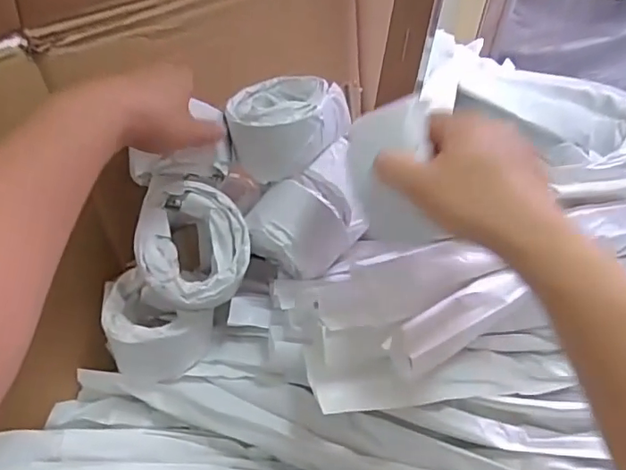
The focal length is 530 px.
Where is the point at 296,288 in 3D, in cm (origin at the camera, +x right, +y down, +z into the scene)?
(-1.4, 4.2, 41.7)

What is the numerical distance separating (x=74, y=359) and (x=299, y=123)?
0.949ft

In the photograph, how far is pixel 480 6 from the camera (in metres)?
2.208

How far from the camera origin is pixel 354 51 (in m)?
0.701

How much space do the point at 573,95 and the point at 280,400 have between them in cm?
69.4

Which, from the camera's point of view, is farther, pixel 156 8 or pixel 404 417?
pixel 156 8

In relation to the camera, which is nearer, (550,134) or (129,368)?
(129,368)

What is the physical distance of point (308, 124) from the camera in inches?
17.02

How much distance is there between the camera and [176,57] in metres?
0.466

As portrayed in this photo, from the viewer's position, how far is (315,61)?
58.9 cm

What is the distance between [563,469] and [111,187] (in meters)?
0.419

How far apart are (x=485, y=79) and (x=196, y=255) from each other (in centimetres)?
72.1

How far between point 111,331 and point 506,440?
0.309 meters

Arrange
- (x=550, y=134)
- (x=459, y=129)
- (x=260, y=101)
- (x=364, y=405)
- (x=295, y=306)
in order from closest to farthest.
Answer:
(x=459, y=129) → (x=364, y=405) → (x=295, y=306) → (x=260, y=101) → (x=550, y=134)

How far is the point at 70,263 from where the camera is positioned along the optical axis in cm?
46.0

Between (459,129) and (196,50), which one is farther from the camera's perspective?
(196,50)

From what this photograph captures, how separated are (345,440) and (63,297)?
269 millimetres

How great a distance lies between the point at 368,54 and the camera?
0.716 meters

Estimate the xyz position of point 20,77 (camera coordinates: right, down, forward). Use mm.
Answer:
(-215, -116, 382)

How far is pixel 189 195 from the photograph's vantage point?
41.7cm

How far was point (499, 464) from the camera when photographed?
0.384 metres

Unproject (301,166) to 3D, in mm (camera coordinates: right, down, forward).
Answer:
(-10, -58, 450)

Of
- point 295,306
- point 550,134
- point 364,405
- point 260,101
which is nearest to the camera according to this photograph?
point 364,405
